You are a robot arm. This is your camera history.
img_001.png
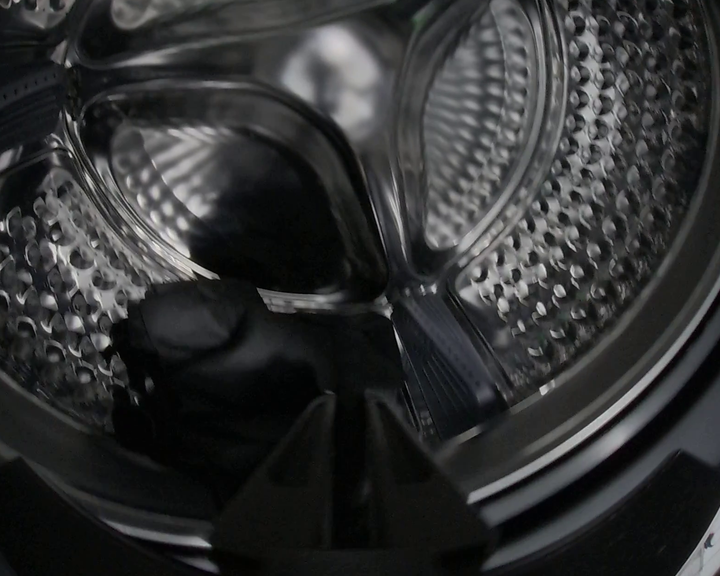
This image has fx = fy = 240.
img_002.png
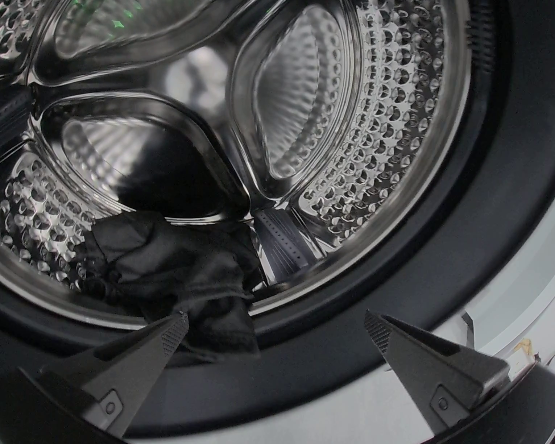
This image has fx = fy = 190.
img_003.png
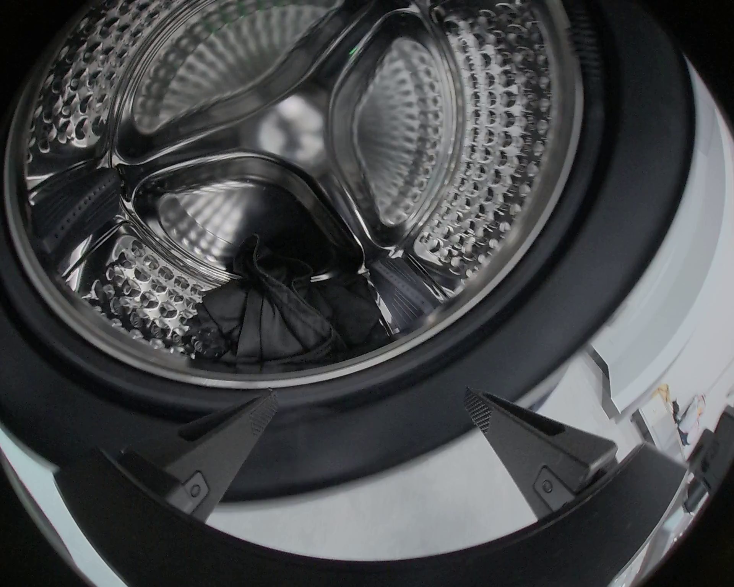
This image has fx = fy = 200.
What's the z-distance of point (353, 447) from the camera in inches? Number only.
4.0
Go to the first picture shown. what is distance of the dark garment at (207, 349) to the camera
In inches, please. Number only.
5.5
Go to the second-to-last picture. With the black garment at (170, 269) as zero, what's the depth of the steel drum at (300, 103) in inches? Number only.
4.2
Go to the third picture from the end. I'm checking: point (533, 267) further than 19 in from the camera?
no
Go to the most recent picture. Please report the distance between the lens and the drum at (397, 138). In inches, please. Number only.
9.5
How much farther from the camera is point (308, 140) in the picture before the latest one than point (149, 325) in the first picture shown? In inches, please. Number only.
7.5
